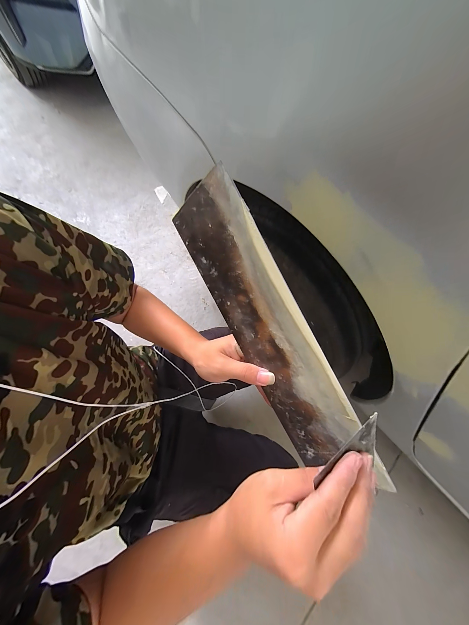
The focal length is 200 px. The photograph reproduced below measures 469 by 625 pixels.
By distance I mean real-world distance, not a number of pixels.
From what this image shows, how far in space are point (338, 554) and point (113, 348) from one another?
34.0 centimetres

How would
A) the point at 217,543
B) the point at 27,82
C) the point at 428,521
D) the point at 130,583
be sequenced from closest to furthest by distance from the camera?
the point at 217,543 < the point at 130,583 < the point at 428,521 < the point at 27,82

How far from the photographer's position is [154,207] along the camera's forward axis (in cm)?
117.5

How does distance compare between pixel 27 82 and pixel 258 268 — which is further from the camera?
pixel 27 82

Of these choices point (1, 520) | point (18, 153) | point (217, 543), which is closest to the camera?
point (1, 520)

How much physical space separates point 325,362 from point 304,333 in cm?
3.4

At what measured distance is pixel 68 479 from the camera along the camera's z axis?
0.20 meters

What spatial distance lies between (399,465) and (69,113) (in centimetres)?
271.7

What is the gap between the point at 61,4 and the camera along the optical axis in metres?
1.13

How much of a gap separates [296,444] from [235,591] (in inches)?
31.42

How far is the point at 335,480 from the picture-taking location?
6.21 inches

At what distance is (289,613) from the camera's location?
1.898ft

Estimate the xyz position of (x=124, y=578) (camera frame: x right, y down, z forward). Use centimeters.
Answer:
(-12.5, 30.1, 22.6)

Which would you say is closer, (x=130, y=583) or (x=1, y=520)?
(x=1, y=520)

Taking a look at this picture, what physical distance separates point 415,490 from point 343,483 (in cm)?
95.2

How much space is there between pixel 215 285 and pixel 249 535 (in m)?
0.24

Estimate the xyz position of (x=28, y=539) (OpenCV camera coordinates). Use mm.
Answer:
(-169, 187, 165)

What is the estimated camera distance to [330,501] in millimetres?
151

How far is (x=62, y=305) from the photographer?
0.22 m

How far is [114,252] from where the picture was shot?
0.34m

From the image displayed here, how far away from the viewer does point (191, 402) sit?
0.50m

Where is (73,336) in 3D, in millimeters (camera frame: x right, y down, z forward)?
(-186, 28, 232)

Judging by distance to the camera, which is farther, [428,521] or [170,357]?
[428,521]
